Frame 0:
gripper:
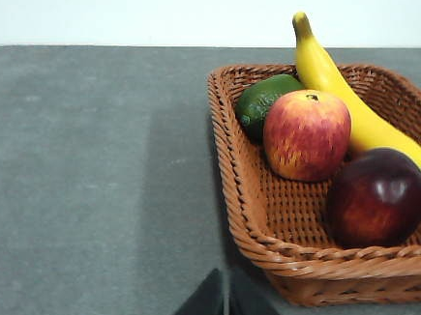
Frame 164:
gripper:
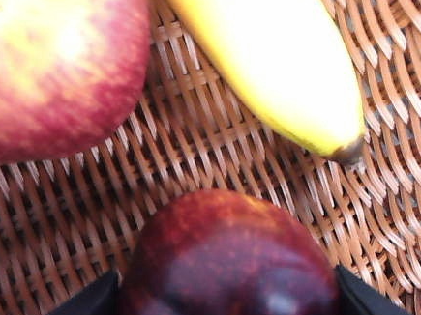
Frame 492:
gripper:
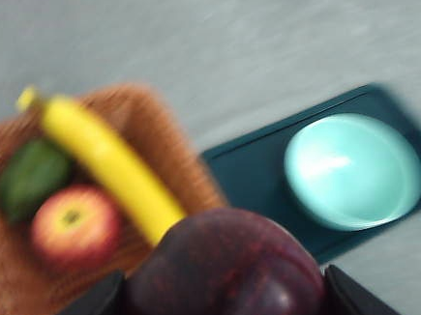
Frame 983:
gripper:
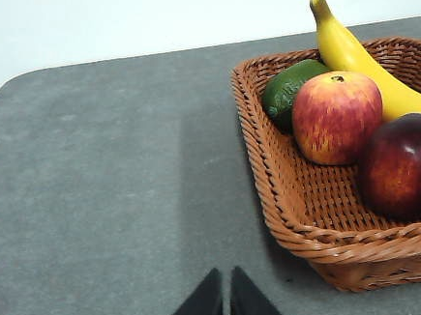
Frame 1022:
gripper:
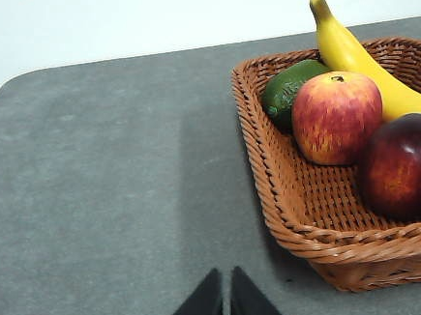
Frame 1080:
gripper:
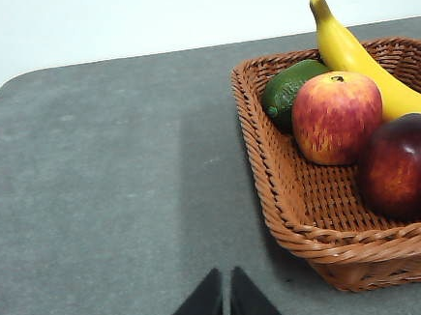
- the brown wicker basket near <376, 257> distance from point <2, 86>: 64.4 cm
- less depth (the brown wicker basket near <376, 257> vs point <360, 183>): the brown wicker basket near <376, 257>
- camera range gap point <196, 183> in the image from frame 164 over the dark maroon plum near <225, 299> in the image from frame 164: 6.6 cm
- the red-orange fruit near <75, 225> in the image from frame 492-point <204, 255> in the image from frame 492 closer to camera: point <204, 255> in the image from frame 492
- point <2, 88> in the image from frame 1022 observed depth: 68.3 cm
